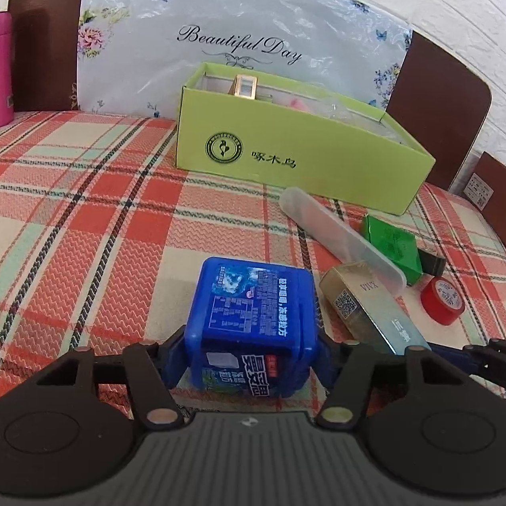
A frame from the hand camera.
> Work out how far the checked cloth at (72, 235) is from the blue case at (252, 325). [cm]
16.9 centimetres
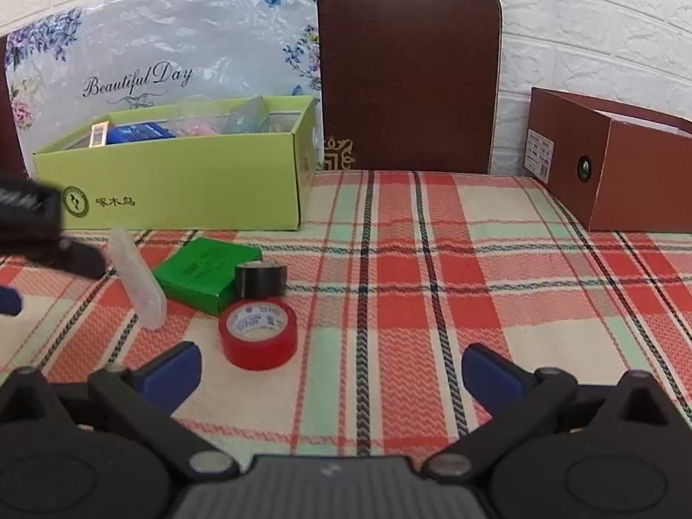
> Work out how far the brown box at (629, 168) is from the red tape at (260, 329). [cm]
34.7 centimetres
